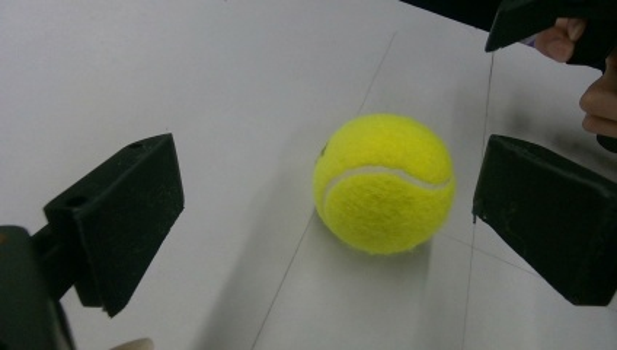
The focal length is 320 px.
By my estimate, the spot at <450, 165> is 0.138 meters from the camera.
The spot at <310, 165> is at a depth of 0.196 meters.
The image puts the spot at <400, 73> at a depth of 0.264 meters.
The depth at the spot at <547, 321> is 0.165 meters.
